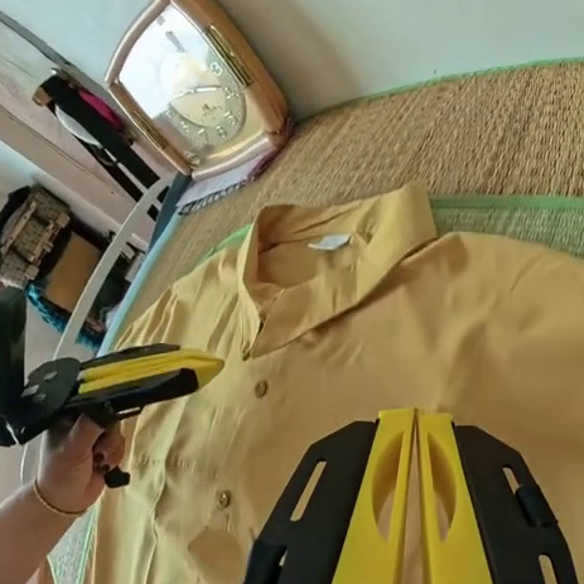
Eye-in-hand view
Camera-to-surface at (275, 382) range? Use inches. Use a full sentence.
Answer: The picture puts the surface at (275, 382) at a depth of 11.9 in.
Between the surface at (293, 251) and the surface at (318, 347), which is further from where the shot was taken? Use a full sentence.
Answer: Looking at the surface at (318, 347) and the surface at (293, 251), the one further back is the surface at (293, 251).
How much distance separates the camera from the surface at (160, 522)? Use inches. Answer in a sentence.
Answer: The distance from the camera to the surface at (160, 522) comes out to 12.7 in.
What's the depth of the surface at (290, 236) in this frame? Use inches. Use a full sentence.
Answer: The camera is separated from the surface at (290, 236) by 16.2 in.
